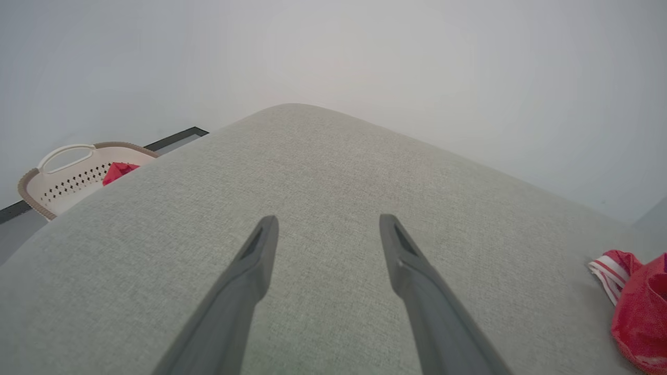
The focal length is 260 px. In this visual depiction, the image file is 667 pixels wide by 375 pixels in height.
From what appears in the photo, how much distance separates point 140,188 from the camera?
0.831 feet

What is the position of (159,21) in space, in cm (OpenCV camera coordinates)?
(-50.2, -45.9, 72.3)

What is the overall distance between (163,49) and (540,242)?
3.331ft

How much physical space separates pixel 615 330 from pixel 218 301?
1.040 ft

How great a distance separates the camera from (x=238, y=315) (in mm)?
67

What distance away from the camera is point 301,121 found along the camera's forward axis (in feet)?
1.427

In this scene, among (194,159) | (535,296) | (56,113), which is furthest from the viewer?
(56,113)

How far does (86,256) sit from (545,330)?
36.9cm

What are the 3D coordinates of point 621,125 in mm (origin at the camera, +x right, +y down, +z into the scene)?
(490, -92, 414)

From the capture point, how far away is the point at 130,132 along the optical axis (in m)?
0.812

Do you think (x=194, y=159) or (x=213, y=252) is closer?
(x=213, y=252)

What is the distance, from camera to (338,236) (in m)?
0.236

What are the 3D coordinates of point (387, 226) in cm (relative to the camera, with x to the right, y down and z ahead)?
(2.0, 1.7, 9.5)

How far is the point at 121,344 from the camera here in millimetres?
155

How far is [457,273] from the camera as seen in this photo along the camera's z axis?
8.86 inches

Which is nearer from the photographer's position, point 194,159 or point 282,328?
point 282,328

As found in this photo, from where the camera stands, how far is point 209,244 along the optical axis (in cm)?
21.2

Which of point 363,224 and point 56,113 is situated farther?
point 56,113

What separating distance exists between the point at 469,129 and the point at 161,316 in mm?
564

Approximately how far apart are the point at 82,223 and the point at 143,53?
73.2 cm

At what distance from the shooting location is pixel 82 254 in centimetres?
19.6

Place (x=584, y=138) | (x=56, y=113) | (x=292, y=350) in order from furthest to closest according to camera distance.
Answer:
(x=56, y=113) → (x=584, y=138) → (x=292, y=350)

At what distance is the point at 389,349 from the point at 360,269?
60 mm
